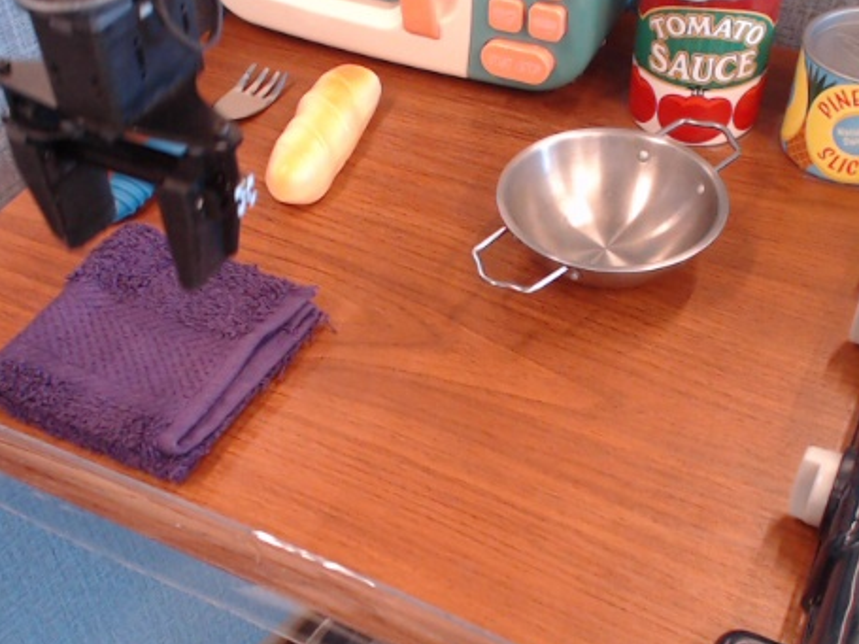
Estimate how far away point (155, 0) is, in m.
0.366
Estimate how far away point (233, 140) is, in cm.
36.2
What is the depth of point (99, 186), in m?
0.428
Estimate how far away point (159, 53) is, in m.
0.375
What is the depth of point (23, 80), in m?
0.390
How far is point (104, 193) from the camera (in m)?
0.432
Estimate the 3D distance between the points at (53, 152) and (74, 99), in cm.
3.4
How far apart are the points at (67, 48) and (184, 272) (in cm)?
8.5
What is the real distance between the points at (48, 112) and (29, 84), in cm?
1.4
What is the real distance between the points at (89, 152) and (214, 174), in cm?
5.2
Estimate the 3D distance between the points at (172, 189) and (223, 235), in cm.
4.0
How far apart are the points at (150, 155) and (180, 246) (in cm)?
3.2
